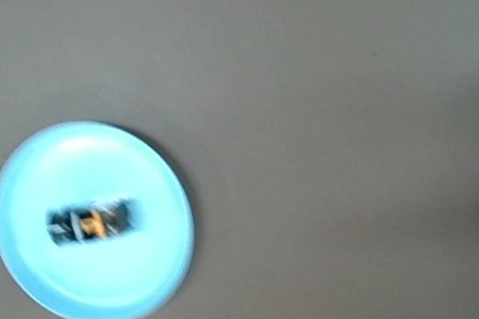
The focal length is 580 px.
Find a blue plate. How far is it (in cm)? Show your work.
Location: (107, 282)
Endpoints: (17, 148), (167, 299)
Size in the image = √((167 - 17)² + (299 - 148)²) = 213 px
Real size ≈ 19.1 cm
Depth = focal length × real size / size in the image = 580 × 19.1 / 213 = 52.0 cm
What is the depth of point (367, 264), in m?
0.51
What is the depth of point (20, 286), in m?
0.57
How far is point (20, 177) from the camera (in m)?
0.54
